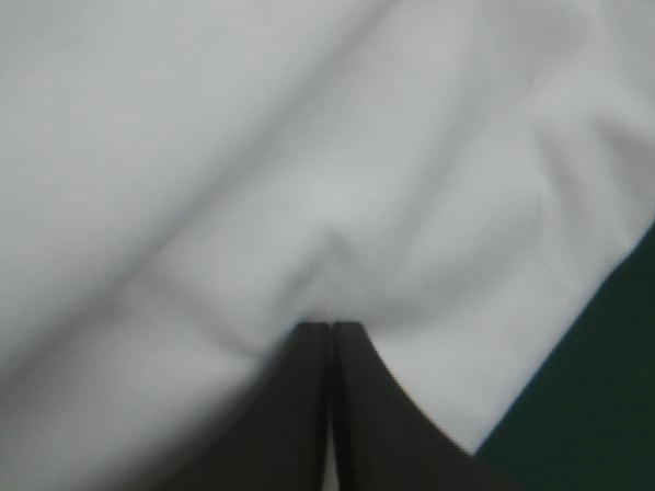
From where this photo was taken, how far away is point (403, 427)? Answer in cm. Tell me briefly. It's 7.8 centimeters away.
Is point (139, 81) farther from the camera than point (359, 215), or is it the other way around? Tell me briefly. Point (359, 215), it's more distant.
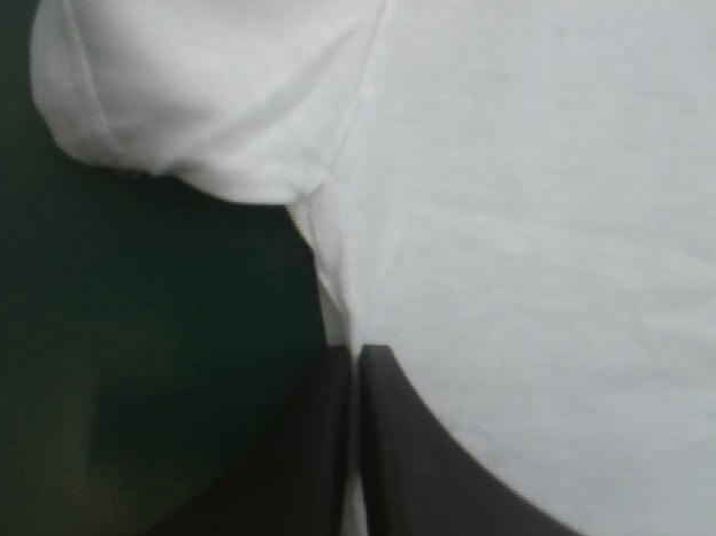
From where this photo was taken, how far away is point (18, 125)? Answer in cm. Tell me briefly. It's 11.6 centimeters away.
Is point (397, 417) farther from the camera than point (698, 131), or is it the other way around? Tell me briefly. Point (698, 131), it's more distant.
